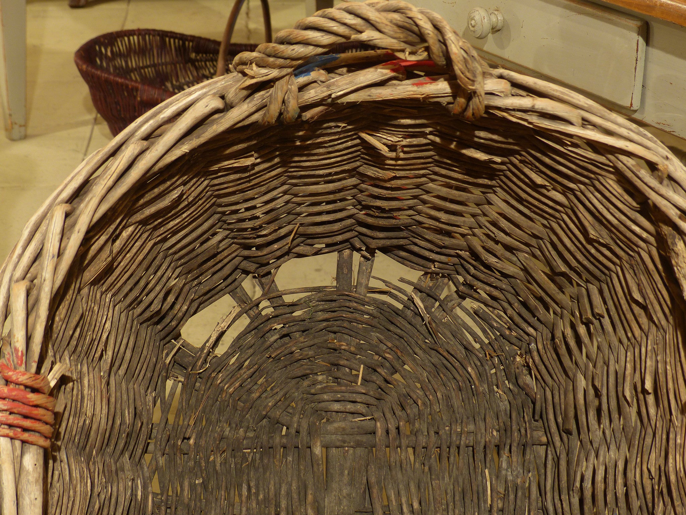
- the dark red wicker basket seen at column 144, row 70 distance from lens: 6 ft
